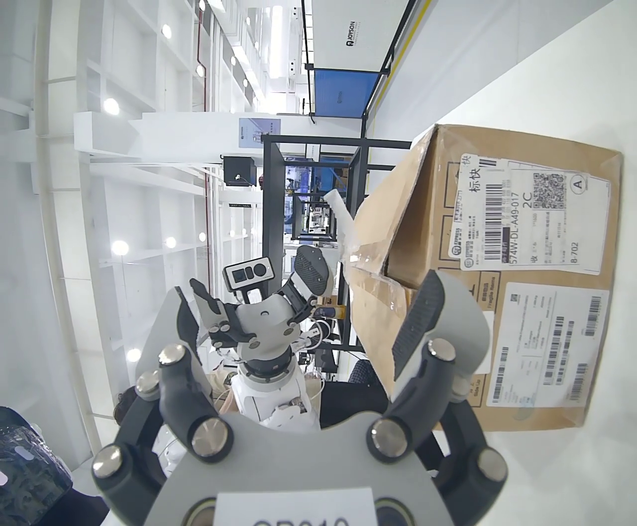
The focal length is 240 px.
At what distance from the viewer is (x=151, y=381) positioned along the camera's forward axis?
0.238 feet

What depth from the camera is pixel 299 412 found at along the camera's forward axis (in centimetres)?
34.0

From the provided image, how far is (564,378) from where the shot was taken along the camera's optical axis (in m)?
0.18

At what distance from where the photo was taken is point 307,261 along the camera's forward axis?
0.810ft

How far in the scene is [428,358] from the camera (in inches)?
2.71

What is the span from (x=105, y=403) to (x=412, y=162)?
5.10m

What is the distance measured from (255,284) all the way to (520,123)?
0.39 m

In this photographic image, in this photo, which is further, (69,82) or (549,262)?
(69,82)

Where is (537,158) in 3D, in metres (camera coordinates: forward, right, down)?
(0.168, 0.172, -0.078)

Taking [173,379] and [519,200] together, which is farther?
[519,200]

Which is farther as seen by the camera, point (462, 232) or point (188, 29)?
point (188, 29)

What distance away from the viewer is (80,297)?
3.20 metres

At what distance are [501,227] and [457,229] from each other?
34 mm

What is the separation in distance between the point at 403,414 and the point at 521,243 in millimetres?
184

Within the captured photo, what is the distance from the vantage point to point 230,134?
4035mm

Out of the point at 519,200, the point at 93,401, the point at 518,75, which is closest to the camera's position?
the point at 519,200

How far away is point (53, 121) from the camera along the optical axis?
8.683 feet

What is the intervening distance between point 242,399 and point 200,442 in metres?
0.30

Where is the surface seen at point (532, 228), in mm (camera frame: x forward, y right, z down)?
(172, 169, -25)

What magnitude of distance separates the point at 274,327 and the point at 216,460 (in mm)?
189

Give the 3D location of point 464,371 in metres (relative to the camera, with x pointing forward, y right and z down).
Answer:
(0.072, 0.047, 0.034)

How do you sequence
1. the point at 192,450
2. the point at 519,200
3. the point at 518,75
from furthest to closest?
the point at 518,75
the point at 519,200
the point at 192,450

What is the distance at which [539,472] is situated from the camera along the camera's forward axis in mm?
220
